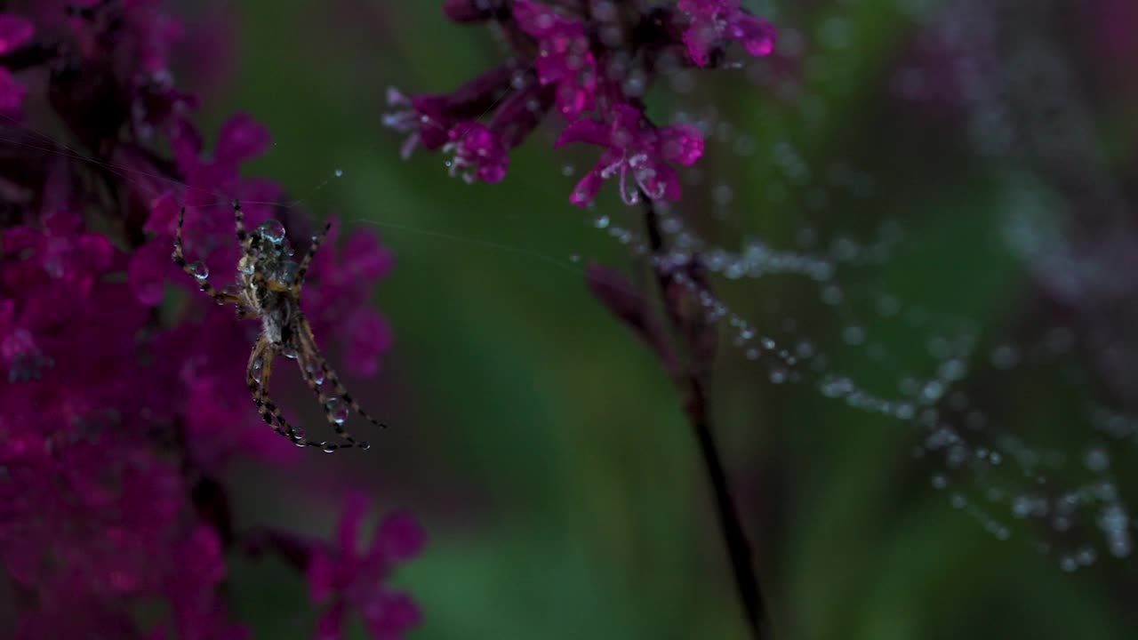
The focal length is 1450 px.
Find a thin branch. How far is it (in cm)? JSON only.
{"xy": [702, 420], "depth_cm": 18.4}
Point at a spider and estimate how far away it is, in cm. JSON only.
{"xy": [279, 324], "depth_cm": 16.9}
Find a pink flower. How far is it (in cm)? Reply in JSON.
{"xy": [634, 155], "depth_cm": 16.4}
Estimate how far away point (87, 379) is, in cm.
17.8
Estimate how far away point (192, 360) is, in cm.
18.3
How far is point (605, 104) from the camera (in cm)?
16.5
